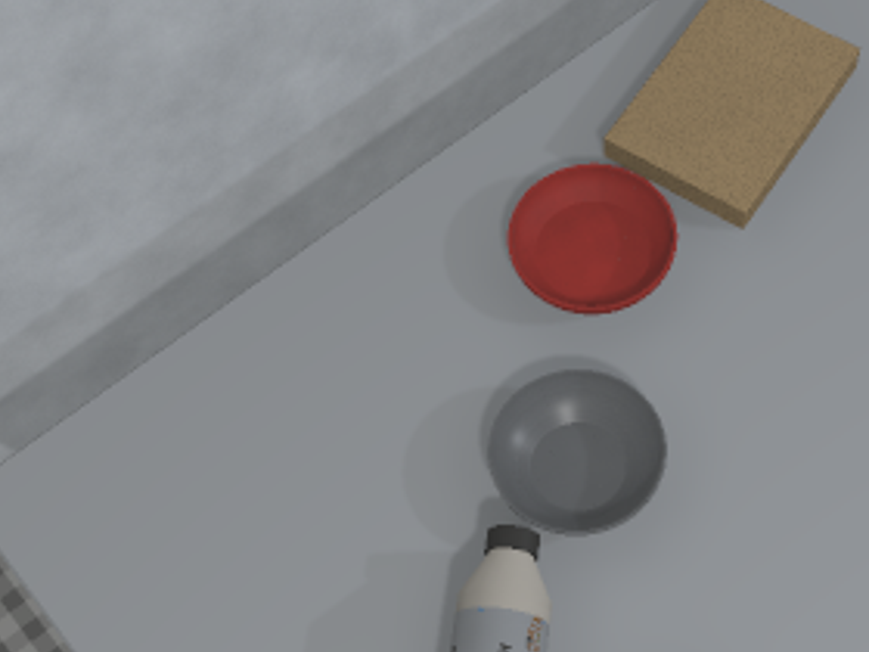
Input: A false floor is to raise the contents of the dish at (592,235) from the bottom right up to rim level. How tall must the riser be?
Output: 1.8 cm
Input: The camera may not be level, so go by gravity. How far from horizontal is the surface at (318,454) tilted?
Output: 0 deg
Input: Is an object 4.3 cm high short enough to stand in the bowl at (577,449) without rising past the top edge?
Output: no
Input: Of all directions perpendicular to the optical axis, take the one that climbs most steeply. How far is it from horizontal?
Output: 29 deg
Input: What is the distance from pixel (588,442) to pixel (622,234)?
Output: 14.3 cm
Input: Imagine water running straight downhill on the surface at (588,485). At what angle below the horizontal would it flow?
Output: 0 deg
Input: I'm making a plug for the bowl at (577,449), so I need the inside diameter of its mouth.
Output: 10.0 cm
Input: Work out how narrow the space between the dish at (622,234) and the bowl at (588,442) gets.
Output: 4.2 cm
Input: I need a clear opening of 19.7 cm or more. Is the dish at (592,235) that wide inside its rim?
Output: no
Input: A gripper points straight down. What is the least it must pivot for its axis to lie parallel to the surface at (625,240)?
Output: 90 deg
